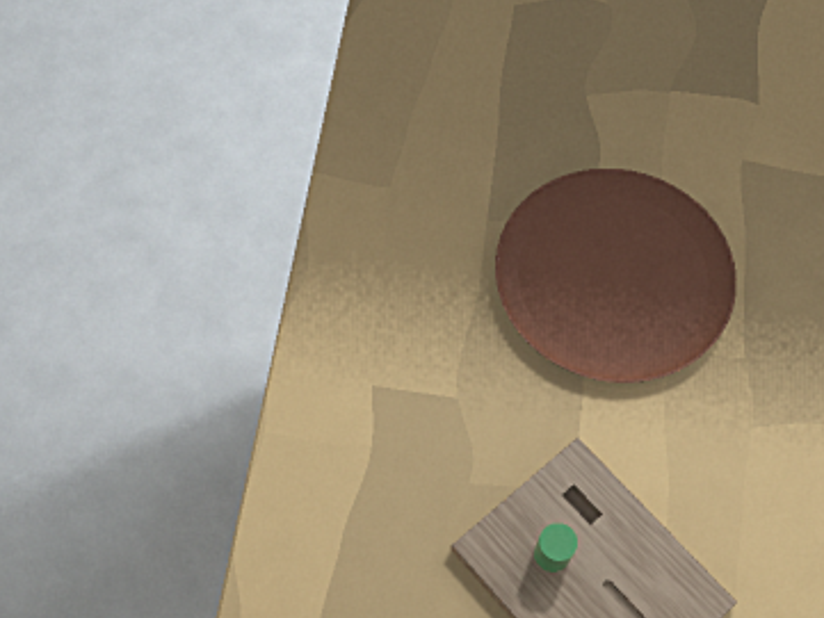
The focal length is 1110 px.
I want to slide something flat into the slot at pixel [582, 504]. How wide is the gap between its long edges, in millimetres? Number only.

9

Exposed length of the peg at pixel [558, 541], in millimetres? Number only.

24

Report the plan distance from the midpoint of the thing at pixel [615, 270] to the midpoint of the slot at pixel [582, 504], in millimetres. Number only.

136

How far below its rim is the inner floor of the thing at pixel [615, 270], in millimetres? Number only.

7

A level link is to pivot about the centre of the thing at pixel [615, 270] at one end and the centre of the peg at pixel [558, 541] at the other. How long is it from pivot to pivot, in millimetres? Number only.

164

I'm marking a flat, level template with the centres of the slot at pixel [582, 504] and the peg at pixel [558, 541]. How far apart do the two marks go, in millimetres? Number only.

30

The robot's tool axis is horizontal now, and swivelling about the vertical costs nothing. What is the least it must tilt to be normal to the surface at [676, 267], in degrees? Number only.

90

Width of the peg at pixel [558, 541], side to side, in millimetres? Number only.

18

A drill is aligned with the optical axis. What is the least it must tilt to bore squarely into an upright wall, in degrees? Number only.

64

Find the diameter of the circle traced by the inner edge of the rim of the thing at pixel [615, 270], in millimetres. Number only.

131

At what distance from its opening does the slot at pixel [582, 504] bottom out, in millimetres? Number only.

9

